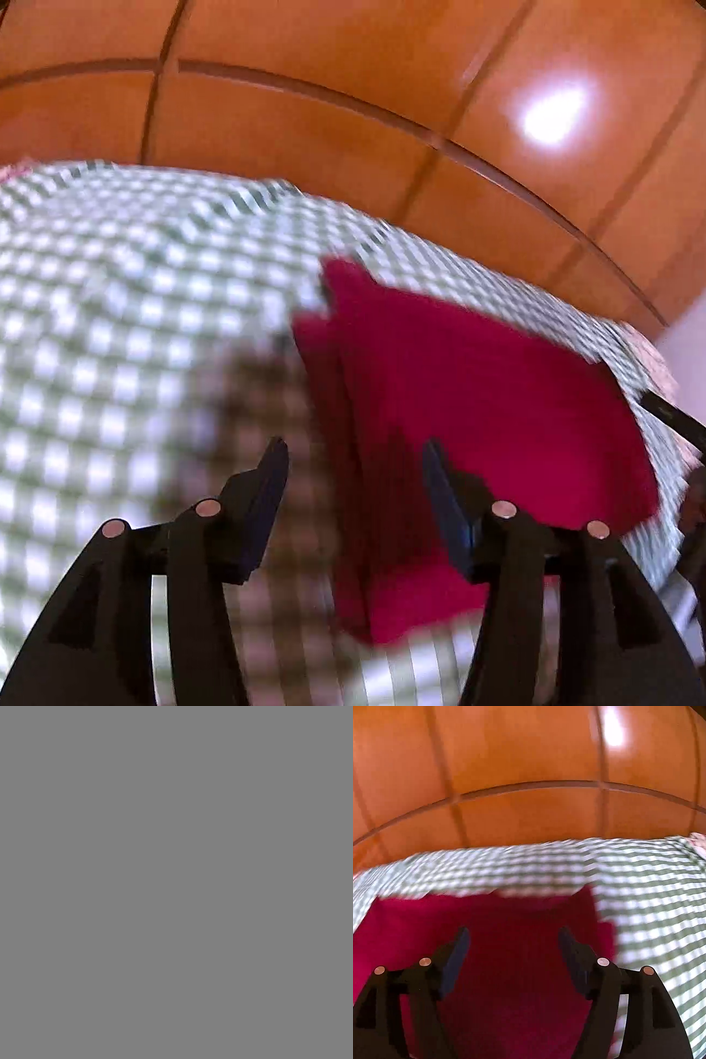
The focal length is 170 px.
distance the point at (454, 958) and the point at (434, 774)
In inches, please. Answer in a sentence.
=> The point at (454, 958) and the point at (434, 774) sit about 18.0in from each other.
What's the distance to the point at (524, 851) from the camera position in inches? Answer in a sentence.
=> Looking through the camera, the point at (524, 851) is about 14.8in away.
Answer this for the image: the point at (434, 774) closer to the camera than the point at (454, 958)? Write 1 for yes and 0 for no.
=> 0
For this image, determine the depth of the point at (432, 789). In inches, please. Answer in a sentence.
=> The picture puts the point at (432, 789) at a depth of 13.8in.
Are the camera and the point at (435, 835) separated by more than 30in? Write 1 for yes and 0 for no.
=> 0
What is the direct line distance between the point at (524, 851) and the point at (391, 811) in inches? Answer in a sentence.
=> A string stretched from the point at (524, 851) to the point at (391, 811) would measure 18.8in.
